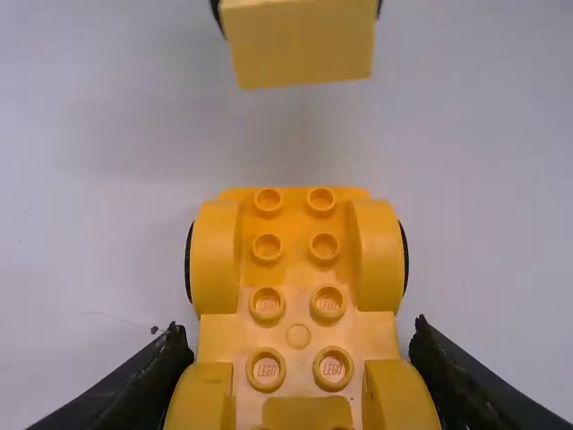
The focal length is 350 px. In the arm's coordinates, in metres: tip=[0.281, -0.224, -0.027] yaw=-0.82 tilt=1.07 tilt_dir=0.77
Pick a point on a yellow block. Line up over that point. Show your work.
Yellow block: pixel (287, 42)
Spot straight below the gripper: (295, 345)
Offset right in the image ~ 0.001 m
Offset up in the image ~ 0.057 m
Image right, in the arm's axes = (cos(yaw), sin(yaw)) = (cos(-0.82), sin(-0.82)) = (0.682, -0.731)
Image up, in the arm's axes = (-sin(yaw), cos(yaw)) = (0.731, 0.682)
Move = offset right * image right + offset up * image up = 0.001 * (0.682, -0.731) + 0.057 * (0.731, 0.682) = (0.042, 0.038) m
New position = tip + move = (0.281, -0.224) + (0.042, 0.038) = (0.323, -0.186) m
Length of the move = sqrt(0.042**2 + 0.038**2) = 0.057 m
Lined up before moving (within 0.02 m)? 0.057 >= 0.02, so no
